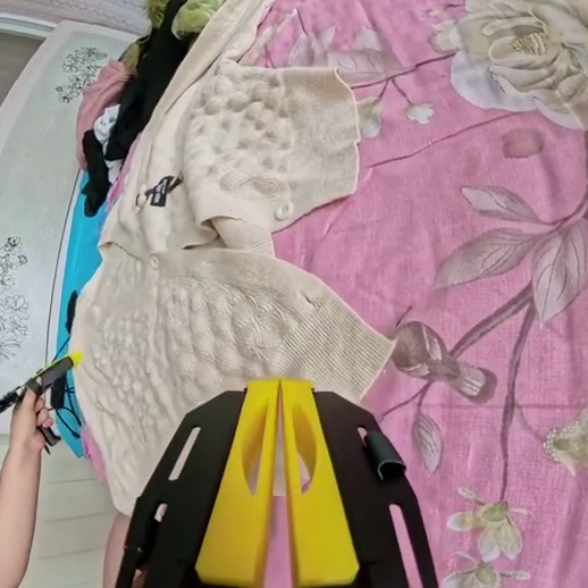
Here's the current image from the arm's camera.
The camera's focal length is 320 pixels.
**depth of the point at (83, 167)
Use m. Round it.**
Maybe 0.99 m.

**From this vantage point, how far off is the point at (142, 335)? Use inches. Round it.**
Its depth is about 15 in.

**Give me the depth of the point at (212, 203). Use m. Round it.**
That's 0.28 m.

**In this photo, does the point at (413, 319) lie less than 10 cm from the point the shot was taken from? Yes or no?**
No

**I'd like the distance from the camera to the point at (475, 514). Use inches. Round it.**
Roughly 5 in from the viewpoint.

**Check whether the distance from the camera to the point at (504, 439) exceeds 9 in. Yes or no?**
No

